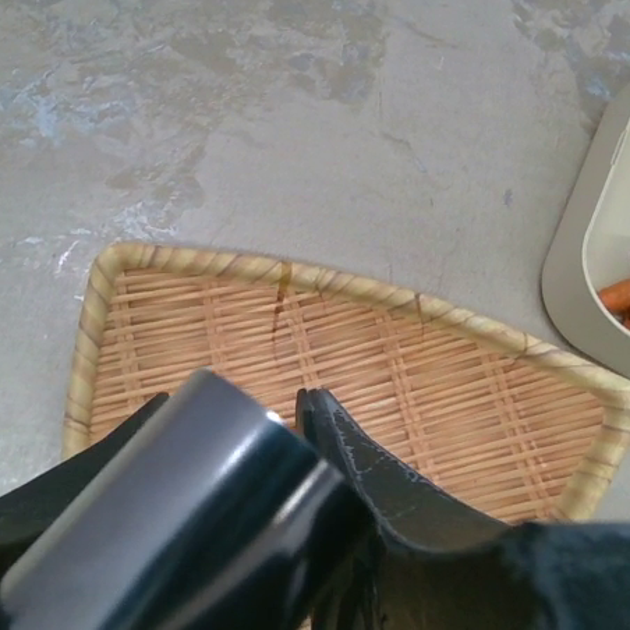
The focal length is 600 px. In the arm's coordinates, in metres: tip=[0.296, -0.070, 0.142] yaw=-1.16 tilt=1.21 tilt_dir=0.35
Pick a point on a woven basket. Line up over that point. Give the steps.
Woven basket: at (512, 420)
Spot straight below the gripper: (213, 455)
Offset right in the image ≈ 0.125 m
Offset up in the image ≈ 0.013 m
Image right, in the arm's axes = (cos(yaw), sin(yaw)) = (cos(-1.16), sin(-1.16)) = (0.399, -0.917)
Image up, in the arm's axes = (-sin(yaw), cos(yaw)) = (0.917, 0.399)
Move = offset right * image right + offset up * image up = 0.125 * (0.399, -0.917) + 0.013 * (0.917, 0.399) = (0.062, -0.109) m
New position = tip + move = (0.296, -0.070) + (0.062, -0.109) = (0.358, -0.179) m
Distance to move = sqrt(0.062^2 + (-0.109)^2) = 0.125 m
Lined up before moving (within 0.02 m)? 0.125 >= 0.02, so no
